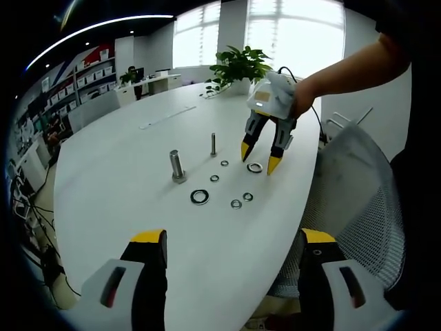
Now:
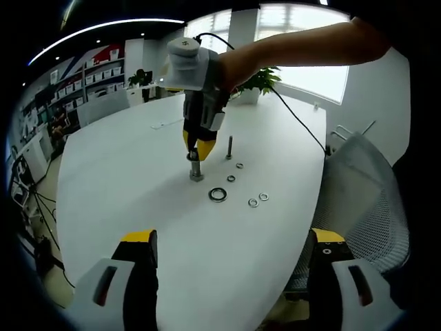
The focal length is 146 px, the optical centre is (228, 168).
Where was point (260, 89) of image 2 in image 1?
[251, 79]
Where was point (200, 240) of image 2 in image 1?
[181, 244]
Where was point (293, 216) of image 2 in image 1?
[279, 217]
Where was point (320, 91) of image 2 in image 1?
hidden
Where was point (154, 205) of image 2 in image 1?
[139, 211]
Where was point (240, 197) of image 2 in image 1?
[222, 198]
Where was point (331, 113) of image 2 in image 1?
[327, 100]
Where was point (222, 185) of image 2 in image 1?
[205, 186]
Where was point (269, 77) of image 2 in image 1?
[259, 66]
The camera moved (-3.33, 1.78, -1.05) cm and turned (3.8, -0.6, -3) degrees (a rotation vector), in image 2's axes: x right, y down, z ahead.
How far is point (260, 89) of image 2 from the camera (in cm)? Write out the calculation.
Match in image 1: (251, 79)
Lens distortion: too large to triangulate
Estimated depth ≈ 88.3 cm
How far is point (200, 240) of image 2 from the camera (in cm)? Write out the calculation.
Match in image 1: (181, 244)
Lens distortion: too large to triangulate
Estimated depth ≈ 19.5 cm
